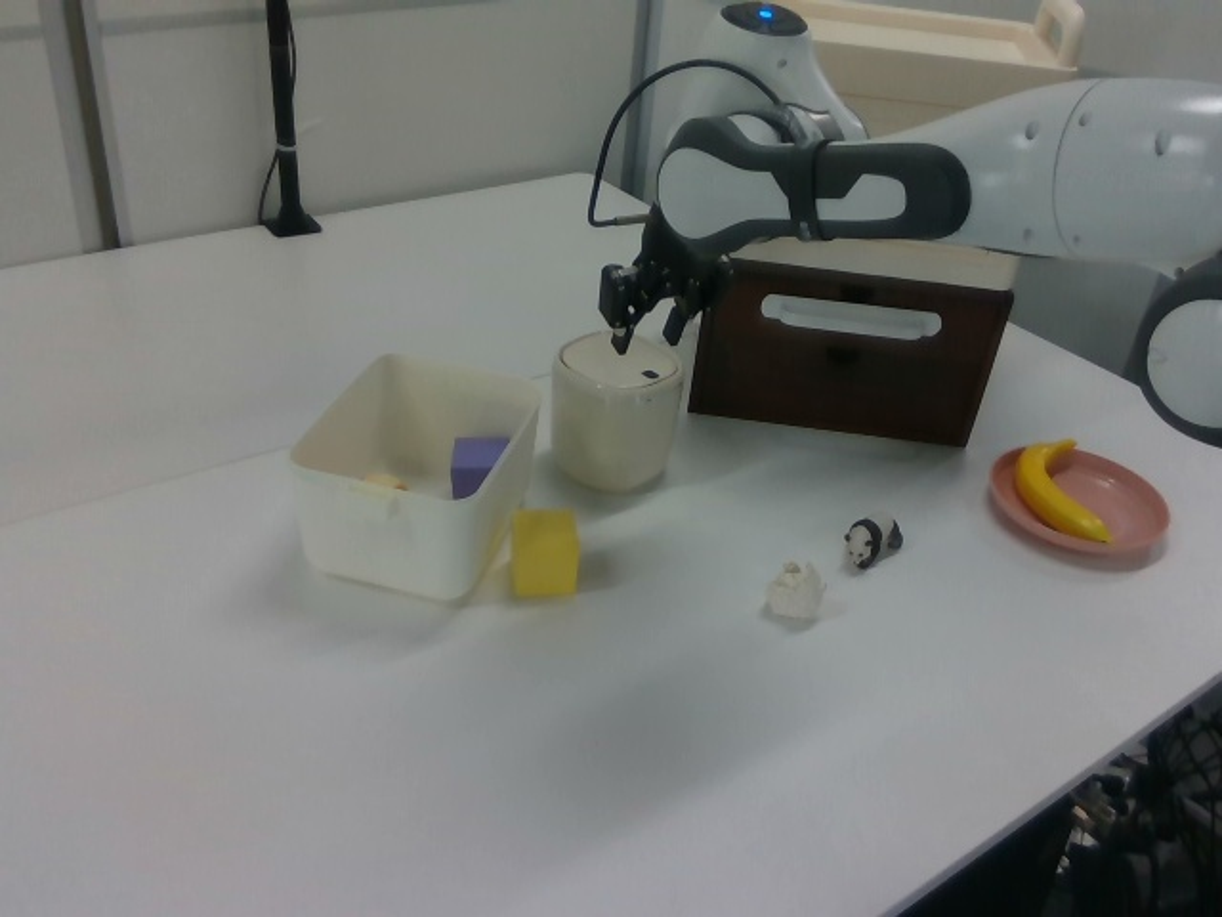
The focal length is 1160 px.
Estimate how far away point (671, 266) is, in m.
1.046
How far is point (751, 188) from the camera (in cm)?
81.6
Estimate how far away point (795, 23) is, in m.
0.901
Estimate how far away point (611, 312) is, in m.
1.084
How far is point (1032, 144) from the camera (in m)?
0.703
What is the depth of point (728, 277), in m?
1.122
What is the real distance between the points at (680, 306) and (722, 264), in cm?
6.2
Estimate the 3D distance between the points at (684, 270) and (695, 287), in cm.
5.7
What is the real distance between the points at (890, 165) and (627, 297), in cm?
40.3
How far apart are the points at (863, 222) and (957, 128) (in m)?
0.081
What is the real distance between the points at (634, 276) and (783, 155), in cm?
29.5
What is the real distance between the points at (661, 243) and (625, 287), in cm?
5.5
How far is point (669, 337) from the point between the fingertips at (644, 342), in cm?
2.8
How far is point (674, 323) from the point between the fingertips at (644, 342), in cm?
3.6
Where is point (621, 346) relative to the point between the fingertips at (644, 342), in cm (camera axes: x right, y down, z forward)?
-2.3, 0.6, -2.7
